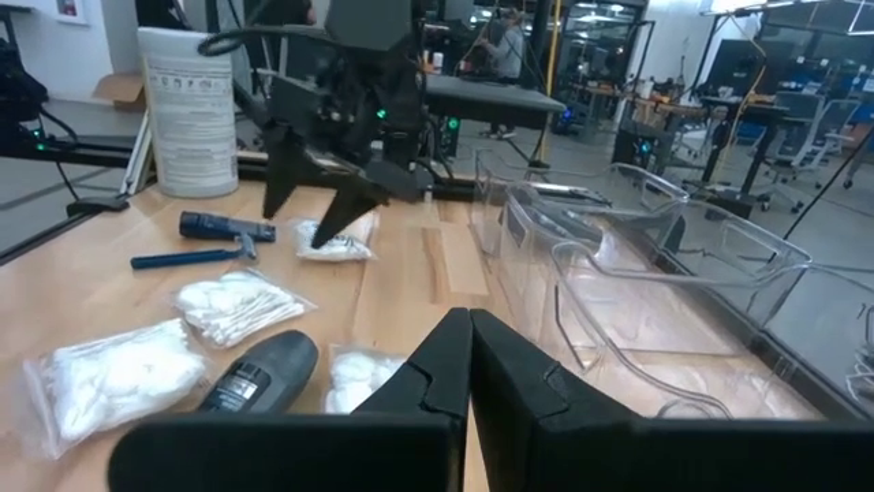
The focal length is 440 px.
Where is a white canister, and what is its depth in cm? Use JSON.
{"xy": [189, 82], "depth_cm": 55.4}
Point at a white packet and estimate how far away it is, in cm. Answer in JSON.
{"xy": [235, 305], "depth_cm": 36.4}
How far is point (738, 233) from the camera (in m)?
0.470
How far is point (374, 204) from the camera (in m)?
0.414
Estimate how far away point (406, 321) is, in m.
0.406
